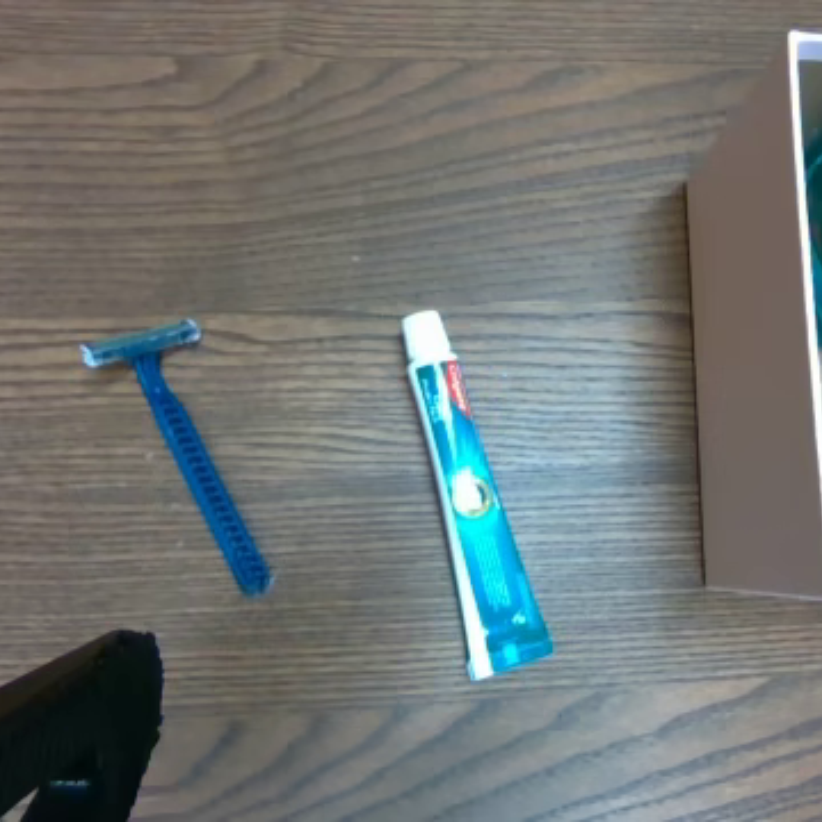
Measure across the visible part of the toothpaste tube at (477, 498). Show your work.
True size ≈ 13.8 cm
Edges: (442, 321), (512, 668)
Size in the image = √((512 - 442)² + (668 - 321)²) = 354 px
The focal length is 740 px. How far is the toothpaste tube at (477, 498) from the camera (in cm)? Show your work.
Depth = focal length · true size / size in the image = 740 · 13.8 / 354 = 28.8 cm
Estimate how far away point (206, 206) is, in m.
0.315
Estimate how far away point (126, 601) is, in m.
0.281
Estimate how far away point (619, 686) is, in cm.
29.5
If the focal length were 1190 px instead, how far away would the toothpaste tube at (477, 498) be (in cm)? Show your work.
Depth = focal length · true size / size in the image = 1190 · 13.8 / 354 = 46.4 cm
